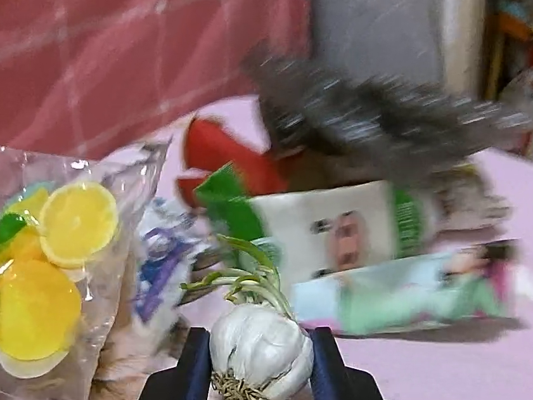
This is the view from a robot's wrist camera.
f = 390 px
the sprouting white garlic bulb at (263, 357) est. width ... 3.1 centimetres
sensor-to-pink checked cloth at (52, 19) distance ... 24.0 centimetres
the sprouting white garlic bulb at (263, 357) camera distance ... 10.1 centimetres
